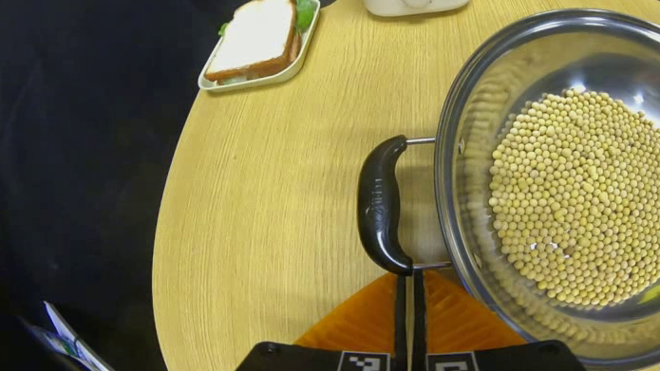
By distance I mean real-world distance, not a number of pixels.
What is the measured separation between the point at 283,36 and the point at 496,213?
10.58 inches

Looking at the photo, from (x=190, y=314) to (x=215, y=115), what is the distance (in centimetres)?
23.2

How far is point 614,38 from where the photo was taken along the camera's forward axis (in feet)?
0.391

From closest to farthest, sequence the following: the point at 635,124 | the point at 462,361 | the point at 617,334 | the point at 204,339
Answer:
the point at 462,361, the point at 617,334, the point at 635,124, the point at 204,339

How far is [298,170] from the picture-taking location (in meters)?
0.251

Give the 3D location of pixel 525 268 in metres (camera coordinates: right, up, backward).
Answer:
(0.117, -0.065, -0.157)

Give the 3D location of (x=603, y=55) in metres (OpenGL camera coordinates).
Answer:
(0.198, 0.108, -0.137)

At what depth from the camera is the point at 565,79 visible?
164 millimetres

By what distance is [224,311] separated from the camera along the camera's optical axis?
0.233 meters

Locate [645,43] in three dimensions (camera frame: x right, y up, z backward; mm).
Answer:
(221, 114, -104)

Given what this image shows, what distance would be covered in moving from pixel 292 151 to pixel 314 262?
0.107 meters

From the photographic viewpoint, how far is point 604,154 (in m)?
0.152

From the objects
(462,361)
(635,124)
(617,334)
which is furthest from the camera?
(635,124)

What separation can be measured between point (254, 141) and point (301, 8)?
186mm

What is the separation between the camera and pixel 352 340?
93mm

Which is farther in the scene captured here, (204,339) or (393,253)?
(204,339)

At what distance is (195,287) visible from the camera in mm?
251

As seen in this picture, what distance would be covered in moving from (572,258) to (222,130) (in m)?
0.331

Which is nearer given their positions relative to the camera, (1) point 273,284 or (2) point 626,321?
(2) point 626,321

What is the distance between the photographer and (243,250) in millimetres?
244

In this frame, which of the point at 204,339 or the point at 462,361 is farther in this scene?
the point at 204,339

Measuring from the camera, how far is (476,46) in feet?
0.752

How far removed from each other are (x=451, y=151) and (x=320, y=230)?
0.400 ft
